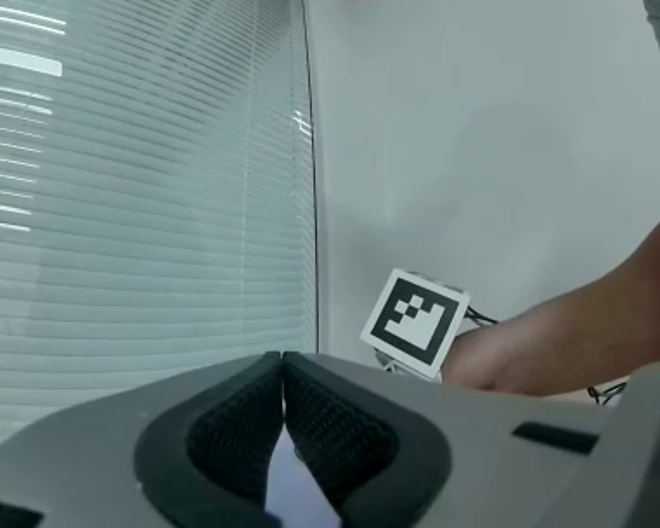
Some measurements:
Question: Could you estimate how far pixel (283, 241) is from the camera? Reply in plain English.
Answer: Pixel (283, 241) sits 49.9 cm from the camera.

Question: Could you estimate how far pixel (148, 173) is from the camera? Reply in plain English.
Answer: Pixel (148, 173) sits 31.0 cm from the camera.

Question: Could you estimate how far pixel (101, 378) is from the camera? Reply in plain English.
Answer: Pixel (101, 378) sits 25.0 cm from the camera.

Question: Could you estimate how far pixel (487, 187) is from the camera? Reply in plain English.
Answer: Pixel (487, 187) sits 59.0 cm from the camera.

